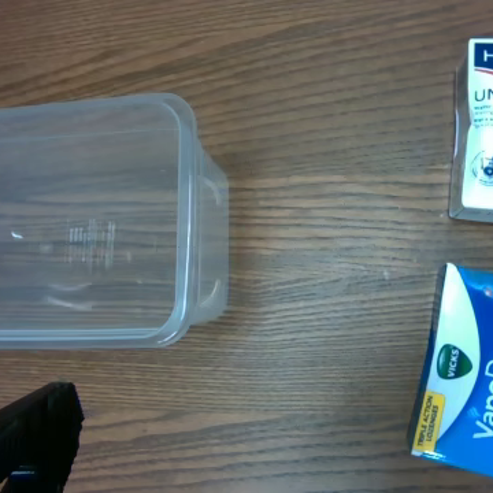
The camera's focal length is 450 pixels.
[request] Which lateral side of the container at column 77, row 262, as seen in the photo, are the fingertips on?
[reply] Right
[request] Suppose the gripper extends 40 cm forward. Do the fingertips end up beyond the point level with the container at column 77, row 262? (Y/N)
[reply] Y
